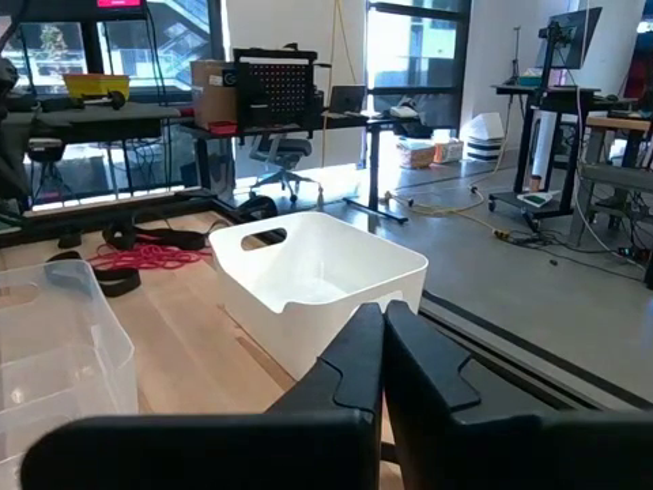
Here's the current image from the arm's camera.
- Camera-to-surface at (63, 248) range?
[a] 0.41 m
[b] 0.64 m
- [b] 0.64 m
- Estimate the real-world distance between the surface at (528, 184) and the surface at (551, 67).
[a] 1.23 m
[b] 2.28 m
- [a] 1.23 m
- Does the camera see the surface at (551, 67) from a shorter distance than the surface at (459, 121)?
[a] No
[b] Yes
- [b] Yes
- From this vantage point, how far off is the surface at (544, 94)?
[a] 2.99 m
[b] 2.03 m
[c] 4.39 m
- [a] 2.99 m
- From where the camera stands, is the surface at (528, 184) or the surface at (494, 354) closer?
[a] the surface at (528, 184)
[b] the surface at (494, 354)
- [b] the surface at (494, 354)
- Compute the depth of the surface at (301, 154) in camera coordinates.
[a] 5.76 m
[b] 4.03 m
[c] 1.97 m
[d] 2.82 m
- [b] 4.03 m
